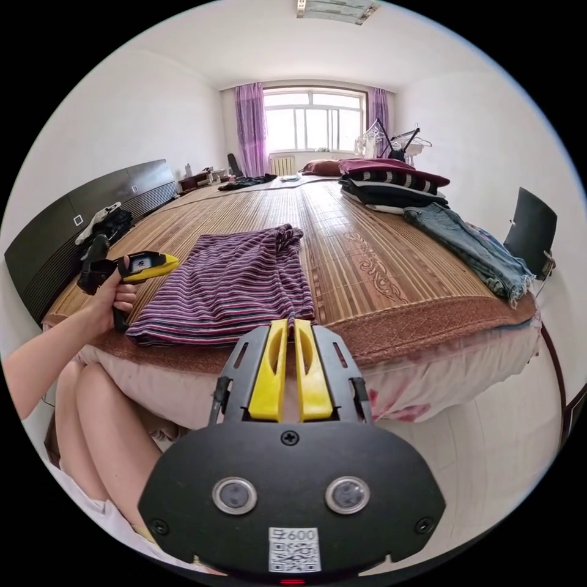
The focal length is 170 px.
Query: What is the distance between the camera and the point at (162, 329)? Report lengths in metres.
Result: Roughly 0.315 metres.
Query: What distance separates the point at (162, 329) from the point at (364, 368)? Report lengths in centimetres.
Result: Roughly 42.1 centimetres.
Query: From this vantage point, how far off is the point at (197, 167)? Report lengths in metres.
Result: 3.168 metres or so.
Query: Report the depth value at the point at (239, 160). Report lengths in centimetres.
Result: Estimated at 469.9 centimetres.
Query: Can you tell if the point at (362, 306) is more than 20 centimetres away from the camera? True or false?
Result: True
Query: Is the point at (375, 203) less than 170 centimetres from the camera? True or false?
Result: True
